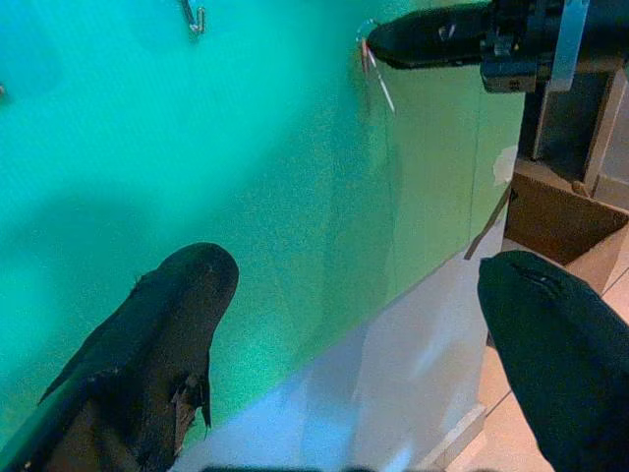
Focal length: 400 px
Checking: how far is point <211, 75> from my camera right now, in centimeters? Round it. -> 21 centimeters
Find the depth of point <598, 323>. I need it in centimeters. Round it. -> 7 centimeters
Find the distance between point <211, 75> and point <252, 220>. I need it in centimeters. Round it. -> 9 centimeters
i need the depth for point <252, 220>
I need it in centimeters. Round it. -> 26 centimeters
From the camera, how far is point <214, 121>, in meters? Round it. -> 0.22 meters
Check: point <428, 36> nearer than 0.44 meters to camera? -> Yes
